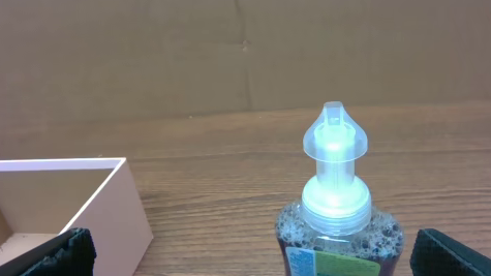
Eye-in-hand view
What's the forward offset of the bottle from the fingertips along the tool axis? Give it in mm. About 73 mm
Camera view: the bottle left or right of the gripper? Right
